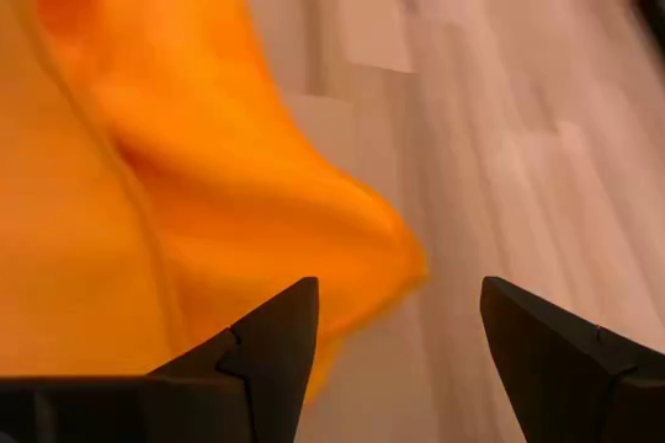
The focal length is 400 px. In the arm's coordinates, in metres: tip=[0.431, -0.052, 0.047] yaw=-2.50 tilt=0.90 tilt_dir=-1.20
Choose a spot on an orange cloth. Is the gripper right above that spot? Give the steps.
Orange cloth: at (264, 220)
Spot straight below the gripper: (352, 334)
Error right in the image ≈ -0.039 m
Error up in the image ≈ 0.035 m
Image right, in the arm's axes = (cos(yaw), sin(yaw)) = (cos(-2.50), sin(-2.50)) = (-0.801, -0.598)
Image up, in the arm's axes = (-sin(yaw), cos(yaw)) = (0.598, -0.801)
Move = error right · image right + error up · image up = -0.039 · (-0.801, -0.598) + 0.035 · (0.598, -0.801) = (0.052, -0.005) m
Goal = tip + move = (0.431, -0.052) + (0.052, -0.005) = (0.483, -0.057) m
Length of the move = √(0.052² + (-0.005)²) = 0.052 m
Lined up (within 0.02 m)? 0.052 ≥ 0.02, so no
